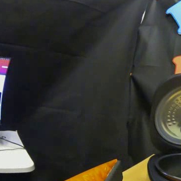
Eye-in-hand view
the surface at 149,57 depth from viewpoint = 95.0 centimetres
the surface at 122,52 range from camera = 101.1 centimetres
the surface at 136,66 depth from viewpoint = 99.0 centimetres
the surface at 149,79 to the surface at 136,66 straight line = 14.9 centimetres
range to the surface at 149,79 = 90.0 centimetres
